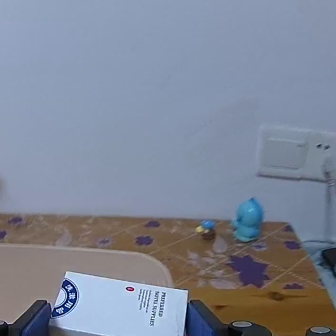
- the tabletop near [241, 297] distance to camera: 434 millimetres
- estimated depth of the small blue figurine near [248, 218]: 553 millimetres
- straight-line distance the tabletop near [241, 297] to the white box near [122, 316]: 350 millimetres
